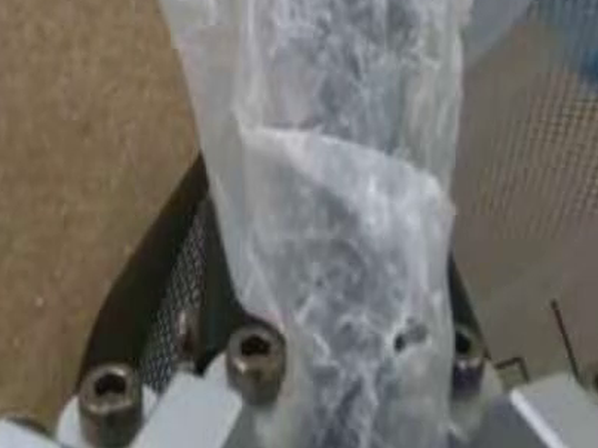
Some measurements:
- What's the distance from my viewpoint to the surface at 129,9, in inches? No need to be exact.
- about 16 in
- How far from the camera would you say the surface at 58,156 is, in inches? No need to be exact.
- about 15 in
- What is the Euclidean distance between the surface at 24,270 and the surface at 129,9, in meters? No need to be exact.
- about 0.13 m
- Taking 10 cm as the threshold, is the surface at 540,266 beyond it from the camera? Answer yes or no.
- yes
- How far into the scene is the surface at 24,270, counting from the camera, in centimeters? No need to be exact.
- about 35 cm
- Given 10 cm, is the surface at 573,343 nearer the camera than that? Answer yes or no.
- no
